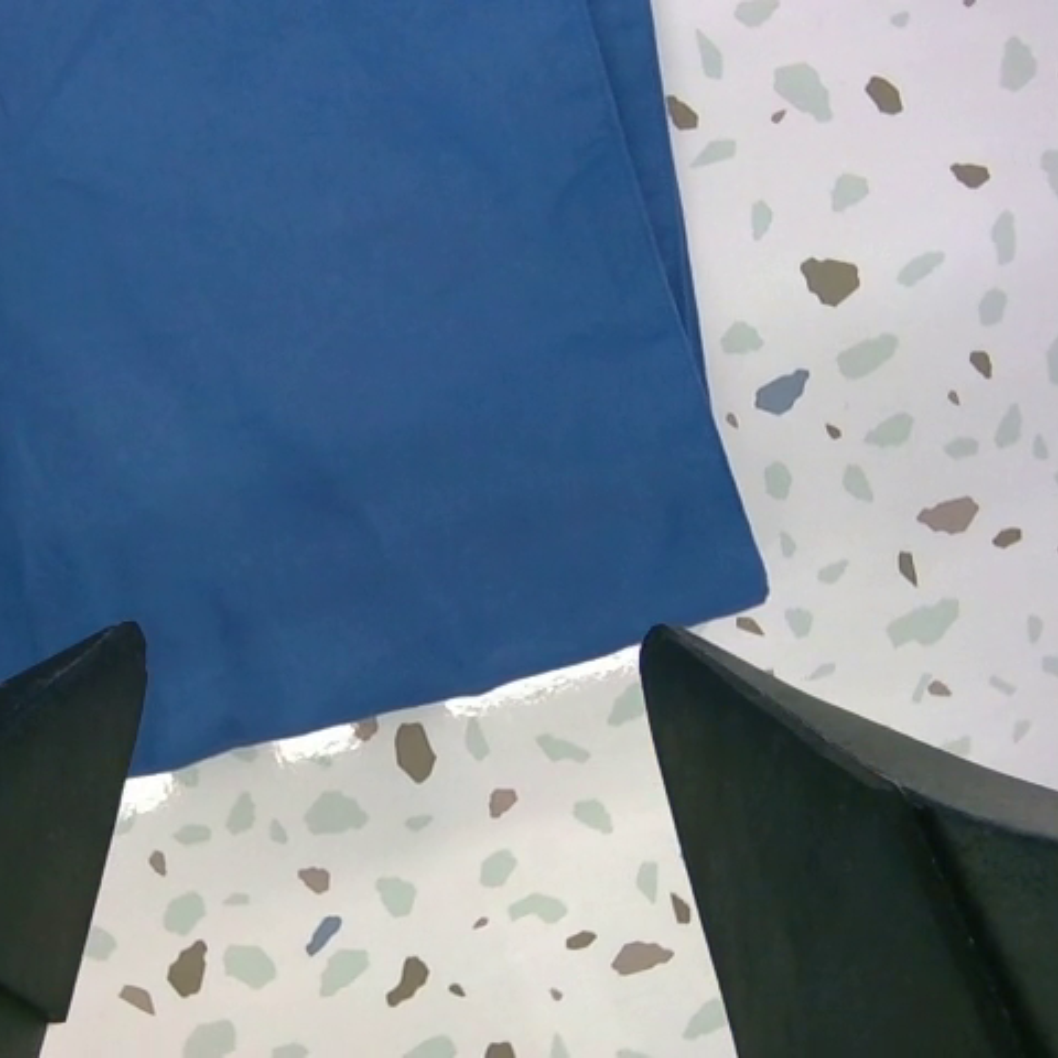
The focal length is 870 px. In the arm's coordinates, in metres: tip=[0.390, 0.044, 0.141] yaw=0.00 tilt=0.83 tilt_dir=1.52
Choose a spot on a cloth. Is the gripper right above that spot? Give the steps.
Cloth: at (254, 329)
Going straight down, the gripper lands at: (377, 581)
Error right in the image ≈ -0.037 m
Error up in the image ≈ 0.076 m
Image right, in the arm's axes = (cos(yaw), sin(yaw)) = (cos(0.00), sin(0.00)) = (1.000, 0.000)
Image up, in the arm's axes = (-sin(yaw), cos(yaw)) = (0.000, 1.000)
Move = error right × image right + error up × image up = -0.037 × (1.000, 0.000) + 0.076 × (0.000, 1.000) = (-0.037, 0.076) m
Goal = tip + move = (0.390, 0.044) + (-0.037, 0.076) = (0.353, 0.120) m
Distance to move = √((-0.037)² + 0.076²) = 0.085 m
Lined up (within 0.02 m)? 0.085 ≥ 0.02, so no
